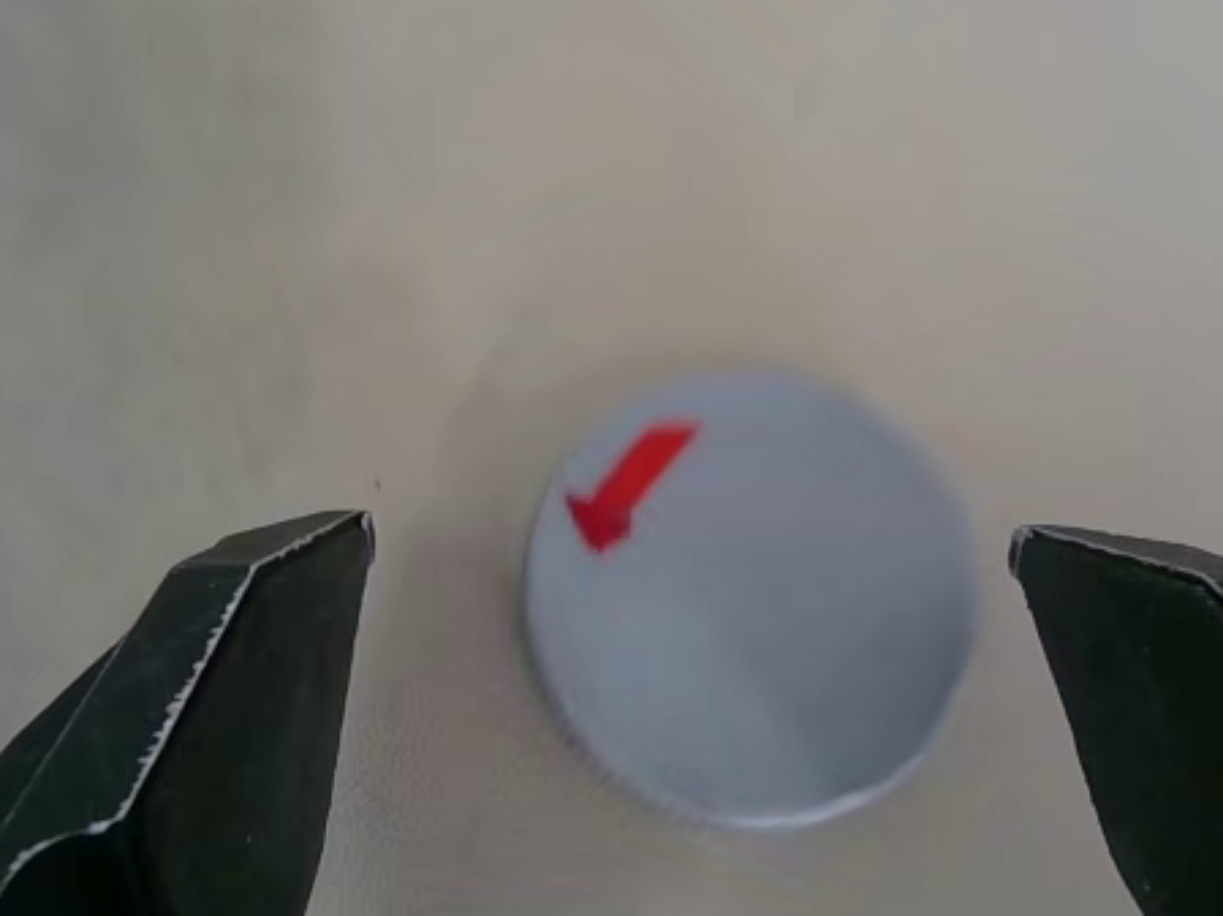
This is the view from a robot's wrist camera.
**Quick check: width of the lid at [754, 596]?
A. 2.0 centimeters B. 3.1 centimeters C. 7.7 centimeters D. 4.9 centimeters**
D.

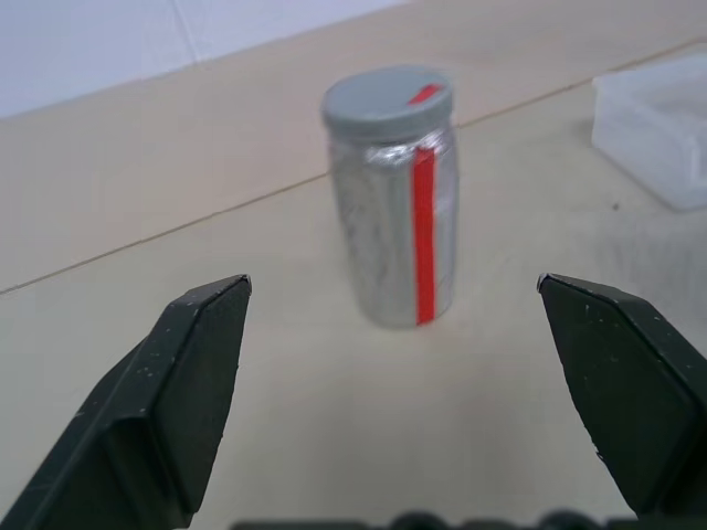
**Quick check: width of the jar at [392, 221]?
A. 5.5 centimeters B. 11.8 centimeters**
A.

